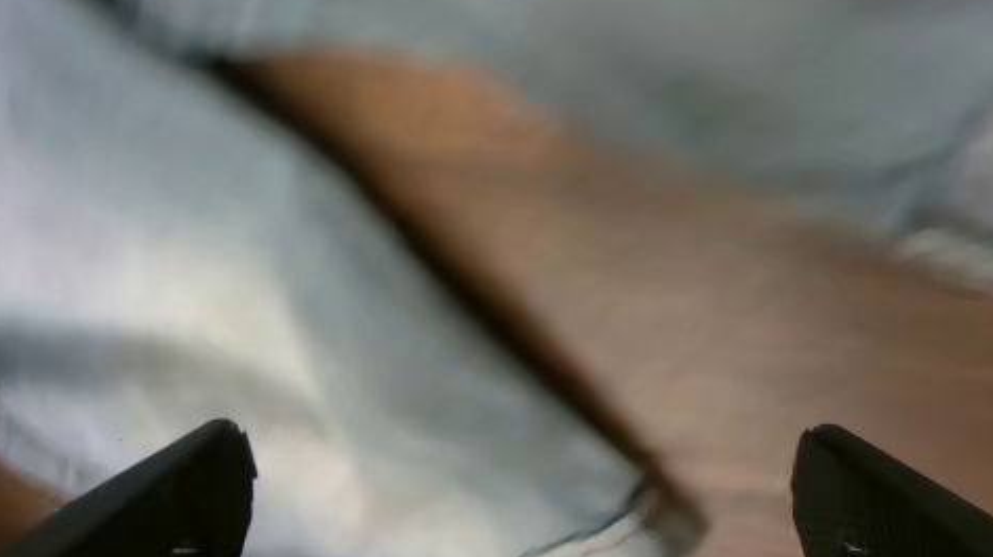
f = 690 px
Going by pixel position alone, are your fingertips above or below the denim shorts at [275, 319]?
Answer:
below
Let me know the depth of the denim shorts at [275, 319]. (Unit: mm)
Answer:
254
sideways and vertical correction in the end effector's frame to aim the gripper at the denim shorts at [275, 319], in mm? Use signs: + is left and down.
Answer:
(93, 72)
